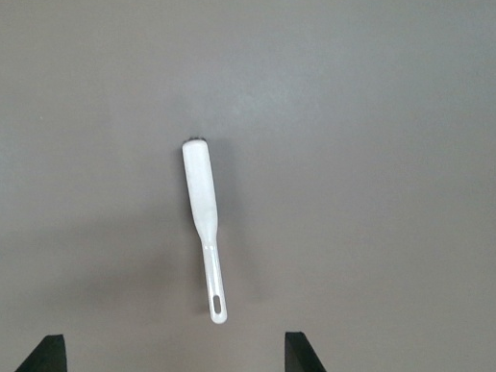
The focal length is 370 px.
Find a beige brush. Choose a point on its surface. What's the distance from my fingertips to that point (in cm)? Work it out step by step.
Where the fingertips would meet: pixel (175, 339), depth ≈ 16.4 cm
Beige brush: pixel (204, 227), depth ≈ 57.3 cm
Forward = object depth - fingertip depth = 57.3 - 16.4 = 40.9 cm
Right of the fingertips ≈ 1.7 cm
Down from the fingertips ≈ -2.4 cm
Distance = √(forward² + right² + down²) = √(40.9² + 1.7² + (-2.4)²) = 41.0 cm
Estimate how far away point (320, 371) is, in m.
0.116
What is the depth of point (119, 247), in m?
0.625
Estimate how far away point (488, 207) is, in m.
0.601
